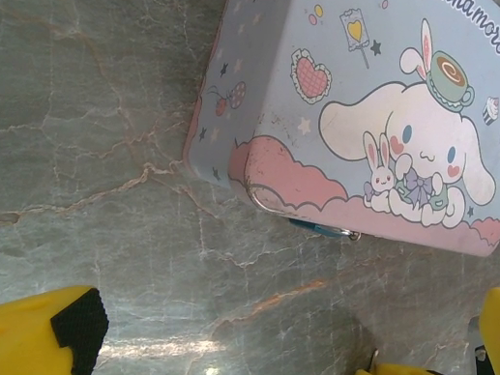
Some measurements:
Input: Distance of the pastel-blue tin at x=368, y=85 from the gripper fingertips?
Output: approx. 4 inches
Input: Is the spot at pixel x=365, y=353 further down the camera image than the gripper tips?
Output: yes
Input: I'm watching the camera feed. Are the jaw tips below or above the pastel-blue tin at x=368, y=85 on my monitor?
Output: below
